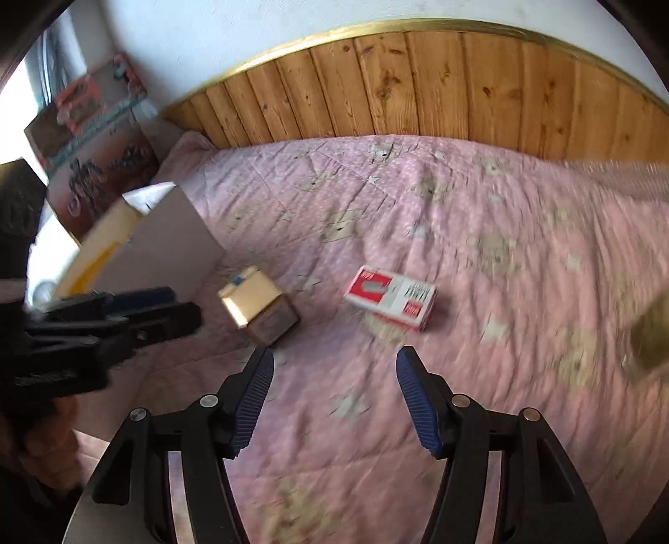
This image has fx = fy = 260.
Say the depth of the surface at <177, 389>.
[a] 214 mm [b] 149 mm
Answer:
a
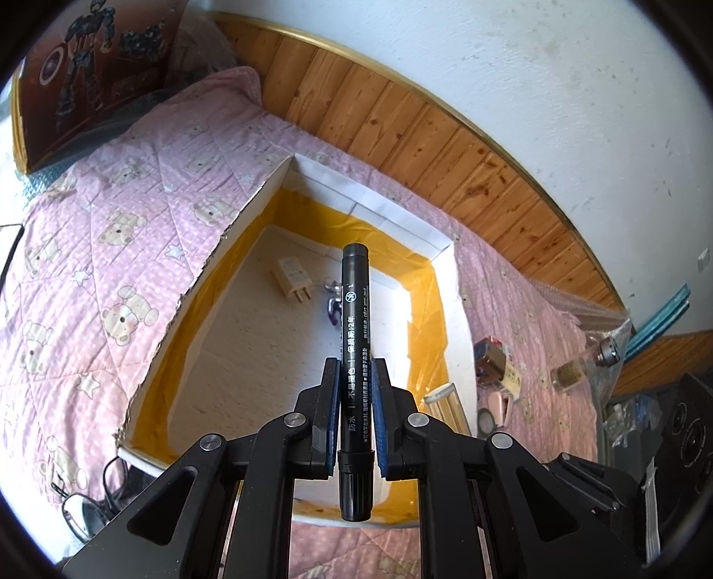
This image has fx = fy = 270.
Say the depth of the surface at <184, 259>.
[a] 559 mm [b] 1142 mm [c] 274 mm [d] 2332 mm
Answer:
c
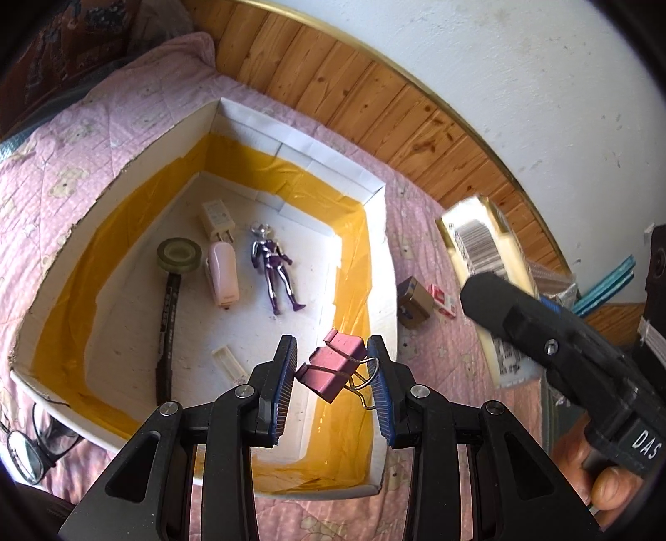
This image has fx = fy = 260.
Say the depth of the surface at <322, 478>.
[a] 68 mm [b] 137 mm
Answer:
b
